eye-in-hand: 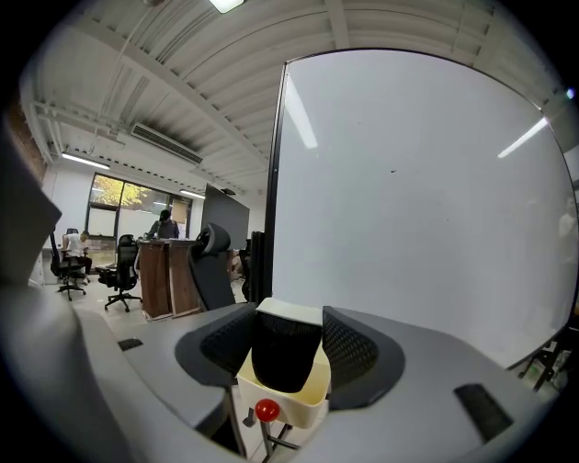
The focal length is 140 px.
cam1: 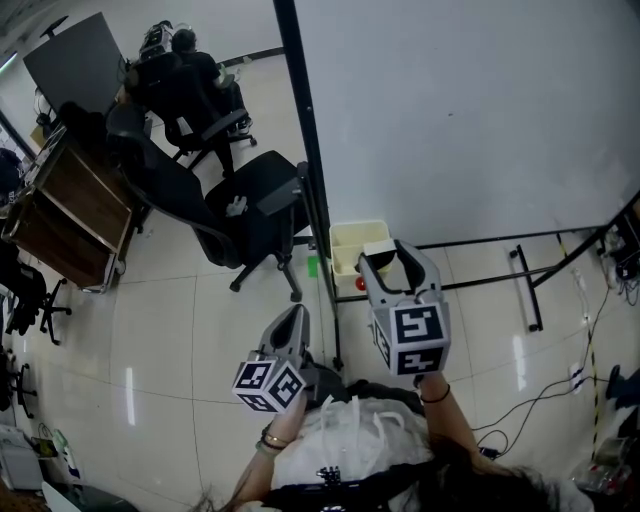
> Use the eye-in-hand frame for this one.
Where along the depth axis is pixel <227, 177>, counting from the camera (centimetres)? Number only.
335.6
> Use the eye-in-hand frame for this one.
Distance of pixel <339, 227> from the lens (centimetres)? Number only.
20.4
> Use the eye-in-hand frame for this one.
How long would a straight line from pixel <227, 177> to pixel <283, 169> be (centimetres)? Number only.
373.8
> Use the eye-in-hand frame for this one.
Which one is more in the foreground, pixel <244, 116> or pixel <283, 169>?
pixel <283, 169>
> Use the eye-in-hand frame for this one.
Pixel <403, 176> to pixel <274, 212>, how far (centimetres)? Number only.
22.0
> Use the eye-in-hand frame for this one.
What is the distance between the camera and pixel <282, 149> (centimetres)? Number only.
25.6
